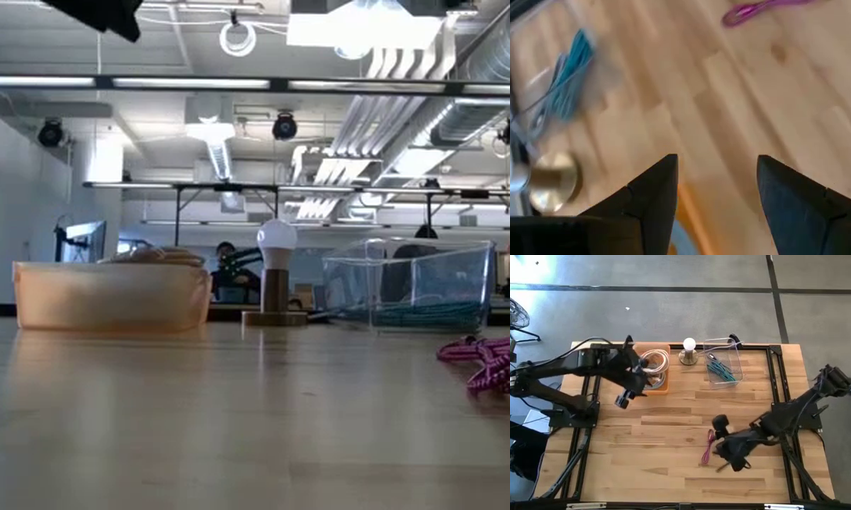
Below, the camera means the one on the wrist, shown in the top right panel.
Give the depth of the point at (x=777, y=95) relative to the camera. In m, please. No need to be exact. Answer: 0.37
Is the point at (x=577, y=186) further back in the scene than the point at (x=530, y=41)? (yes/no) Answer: no
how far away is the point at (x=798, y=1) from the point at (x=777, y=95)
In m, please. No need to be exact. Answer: 0.17
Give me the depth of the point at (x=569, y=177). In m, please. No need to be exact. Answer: 0.44
